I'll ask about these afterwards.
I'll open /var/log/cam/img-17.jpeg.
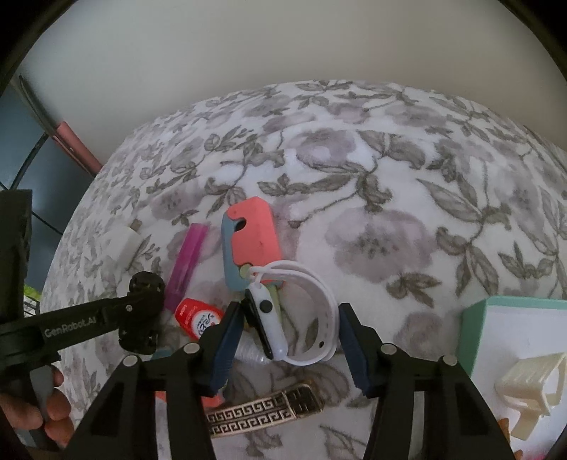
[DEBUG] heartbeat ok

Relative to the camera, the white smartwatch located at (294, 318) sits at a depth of 13.4 centimetres.
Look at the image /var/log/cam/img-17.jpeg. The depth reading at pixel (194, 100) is 41.0 centimetres.
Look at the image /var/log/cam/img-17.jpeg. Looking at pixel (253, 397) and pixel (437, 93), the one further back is pixel (437, 93).
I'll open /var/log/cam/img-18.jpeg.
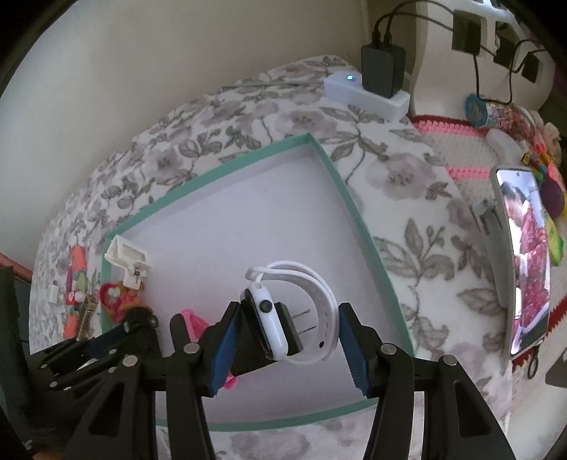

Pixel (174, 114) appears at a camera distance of 35.0 centimetres.
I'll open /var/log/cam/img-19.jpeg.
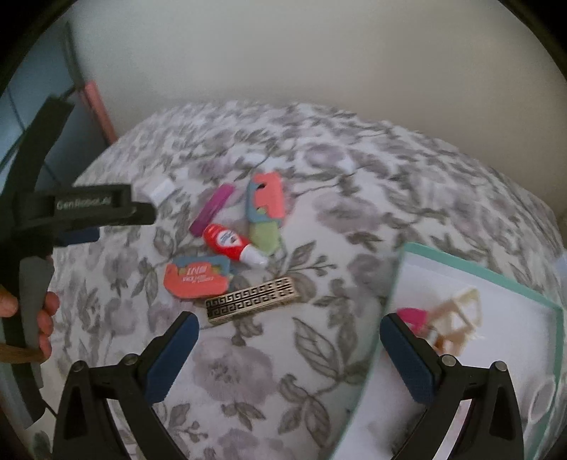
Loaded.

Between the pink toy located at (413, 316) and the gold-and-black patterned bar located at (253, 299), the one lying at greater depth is the gold-and-black patterned bar.
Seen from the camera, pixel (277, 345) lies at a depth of 16.7 centimetres.
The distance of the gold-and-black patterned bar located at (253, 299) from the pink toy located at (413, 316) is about 12.5 centimetres.
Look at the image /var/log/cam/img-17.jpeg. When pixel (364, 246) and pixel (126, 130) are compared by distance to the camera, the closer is pixel (364, 246).
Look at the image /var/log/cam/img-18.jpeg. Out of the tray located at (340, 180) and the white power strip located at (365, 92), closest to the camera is the tray.
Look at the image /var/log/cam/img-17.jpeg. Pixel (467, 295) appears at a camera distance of 10.4 centimetres.
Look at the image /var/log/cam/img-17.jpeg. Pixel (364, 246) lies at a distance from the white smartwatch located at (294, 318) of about 6.7 centimetres.
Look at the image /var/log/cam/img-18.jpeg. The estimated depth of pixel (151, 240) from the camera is 22.6 centimetres.
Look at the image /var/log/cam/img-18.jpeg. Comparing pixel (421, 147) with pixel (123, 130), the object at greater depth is pixel (123, 130).
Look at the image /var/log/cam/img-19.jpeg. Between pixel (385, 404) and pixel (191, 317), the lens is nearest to pixel (191, 317).
